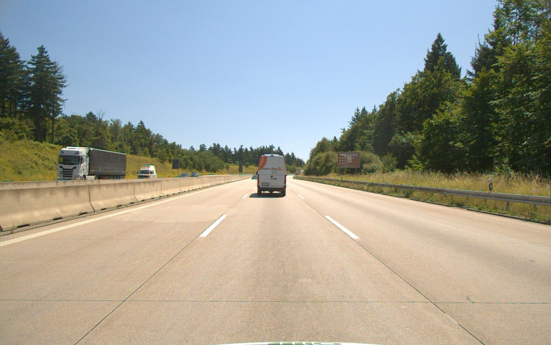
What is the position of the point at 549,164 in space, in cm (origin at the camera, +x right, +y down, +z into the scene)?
(1977, -38, 3401)

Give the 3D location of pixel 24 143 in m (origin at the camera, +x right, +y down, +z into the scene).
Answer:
(-40.24, -3.96, 73.04)

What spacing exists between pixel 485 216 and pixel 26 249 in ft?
47.0

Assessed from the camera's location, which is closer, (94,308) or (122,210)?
(94,308)

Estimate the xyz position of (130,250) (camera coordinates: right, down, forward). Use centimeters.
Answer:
(-288, 147, 891)

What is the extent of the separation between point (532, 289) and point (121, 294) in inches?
208

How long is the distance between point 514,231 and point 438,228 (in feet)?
6.30

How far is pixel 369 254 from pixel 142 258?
415 centimetres

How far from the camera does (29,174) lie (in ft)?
193

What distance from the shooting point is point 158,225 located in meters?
13.3

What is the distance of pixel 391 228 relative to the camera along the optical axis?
12.9 metres

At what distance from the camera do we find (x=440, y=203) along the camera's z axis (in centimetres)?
2391

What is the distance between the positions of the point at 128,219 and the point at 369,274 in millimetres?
9736

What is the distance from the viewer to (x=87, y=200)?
1725 centimetres

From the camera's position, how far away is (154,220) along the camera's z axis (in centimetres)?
1434

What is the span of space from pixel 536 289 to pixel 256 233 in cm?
665

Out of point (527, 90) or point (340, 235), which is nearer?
point (340, 235)

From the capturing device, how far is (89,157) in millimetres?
52745

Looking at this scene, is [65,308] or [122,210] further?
[122,210]

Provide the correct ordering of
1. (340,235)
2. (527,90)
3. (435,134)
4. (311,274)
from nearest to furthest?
(311,274) < (340,235) < (527,90) < (435,134)

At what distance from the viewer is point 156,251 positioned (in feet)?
28.8

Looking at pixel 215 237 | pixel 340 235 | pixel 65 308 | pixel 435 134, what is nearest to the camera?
pixel 65 308

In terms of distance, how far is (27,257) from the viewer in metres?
8.11
